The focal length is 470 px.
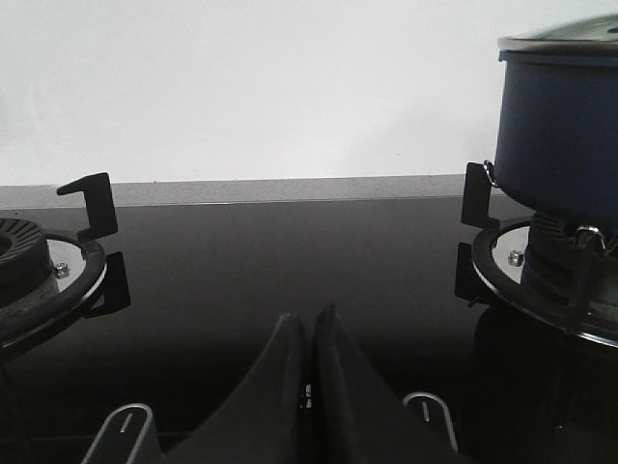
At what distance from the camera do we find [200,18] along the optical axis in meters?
0.50

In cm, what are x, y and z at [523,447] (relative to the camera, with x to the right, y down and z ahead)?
(8.9, 9.7, 20.0)

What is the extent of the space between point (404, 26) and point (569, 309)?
0.35m

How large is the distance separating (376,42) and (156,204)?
0.29 m

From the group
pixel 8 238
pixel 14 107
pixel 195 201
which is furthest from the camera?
pixel 14 107

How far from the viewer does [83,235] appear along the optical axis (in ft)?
1.19

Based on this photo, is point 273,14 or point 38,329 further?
point 273,14

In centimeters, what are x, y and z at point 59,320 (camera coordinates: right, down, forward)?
(-15.5, 6.6, 29.7)

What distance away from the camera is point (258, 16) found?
500 mm

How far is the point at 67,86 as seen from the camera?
519 mm

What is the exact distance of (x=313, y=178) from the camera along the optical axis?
562mm

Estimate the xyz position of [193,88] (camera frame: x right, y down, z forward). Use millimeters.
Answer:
(-127, -136, 523)

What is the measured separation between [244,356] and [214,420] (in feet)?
0.66

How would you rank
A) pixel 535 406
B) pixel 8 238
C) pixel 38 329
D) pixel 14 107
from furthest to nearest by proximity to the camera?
pixel 14 107 > pixel 8 238 > pixel 38 329 > pixel 535 406

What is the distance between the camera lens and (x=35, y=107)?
52.7 centimetres

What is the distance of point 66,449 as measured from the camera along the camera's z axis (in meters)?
0.21

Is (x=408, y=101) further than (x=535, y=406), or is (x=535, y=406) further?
(x=408, y=101)

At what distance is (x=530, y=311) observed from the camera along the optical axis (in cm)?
27.8

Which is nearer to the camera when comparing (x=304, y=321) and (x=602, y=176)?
(x=602, y=176)

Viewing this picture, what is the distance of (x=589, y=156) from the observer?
23.4 cm

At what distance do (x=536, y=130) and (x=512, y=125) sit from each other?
0.02 metres

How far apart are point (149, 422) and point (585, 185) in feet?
0.73

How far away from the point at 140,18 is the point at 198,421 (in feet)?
1.40
